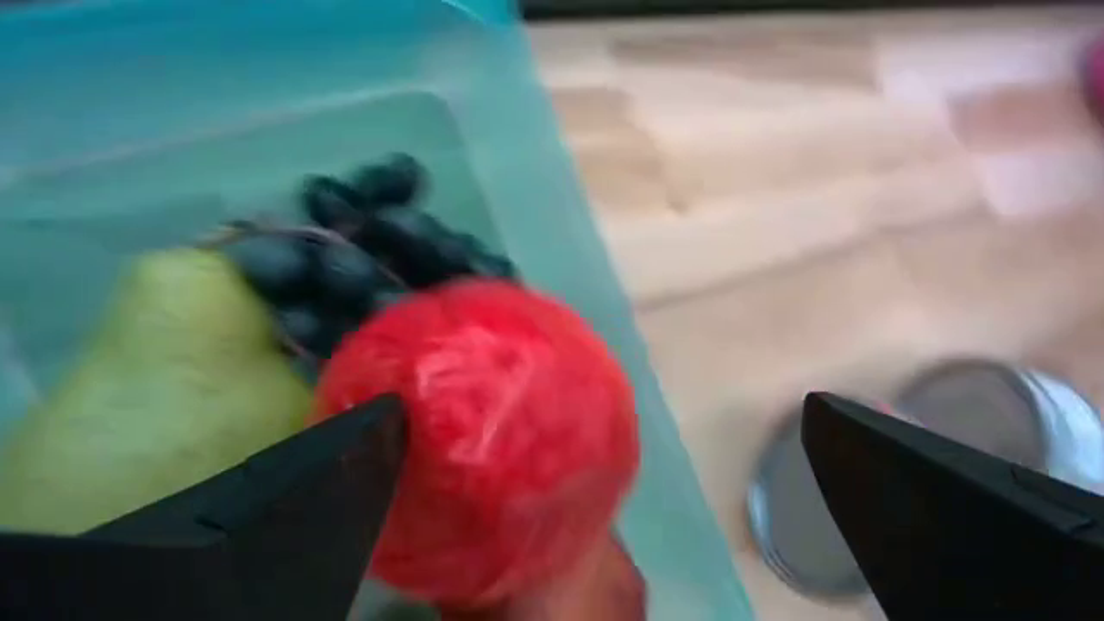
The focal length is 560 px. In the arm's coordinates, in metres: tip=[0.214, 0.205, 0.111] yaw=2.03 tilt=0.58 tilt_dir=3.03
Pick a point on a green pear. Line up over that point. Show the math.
Green pear: pixel (149, 406)
Going straight down, the gripper lands at: (574, 410)
Gap right in the image: about -0.097 m
Gap up in the image: about 0.000 m
Image right, in the arm's axes = (cos(yaw), sin(yaw)) = (cos(2.03), sin(2.03)) = (-0.443, 0.896)
Image up, in the arm's axes = (-sin(yaw), cos(yaw)) = (-0.896, -0.443)
Move = gap right * image right + gap up * image up = -0.097 * (-0.443, 0.896) + 0.000 * (-0.896, -0.443) = (0.043, -0.087) m
Target = tip + move = (0.214, 0.205) + (0.043, -0.087) = (0.257, 0.118) m
Length of the move = sqrt(0.043^2 + (-0.087)^2) = 0.097 m
Lined up before the move (within 0.02 m)? 0.097 >= 0.02, so no
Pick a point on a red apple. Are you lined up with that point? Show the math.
Red apple: pixel (475, 439)
Going straight down, the gripper lands at: (574, 410)
Gap right in the image: about -0.024 m
Gap up in the image: about -0.005 m
Image right, in the arm's axes = (cos(yaw), sin(yaw)) = (cos(2.03), sin(2.03)) = (-0.443, 0.896)
Image up, in the arm's axes = (-sin(yaw), cos(yaw)) = (-0.896, -0.443)
Move = gap right * image right + gap up * image up = -0.024 * (-0.443, 0.896) + (-0.005) * (-0.896, -0.443) = (0.015, -0.019) m
Target = tip + move = (0.214, 0.205) + (0.015, -0.019) = (0.229, 0.186) m
Length of the move = sqrt(0.015^2 + (-0.019)^2) = 0.024 m
Lined up (within 0.02 m)? 0.024 >= 0.02, so no
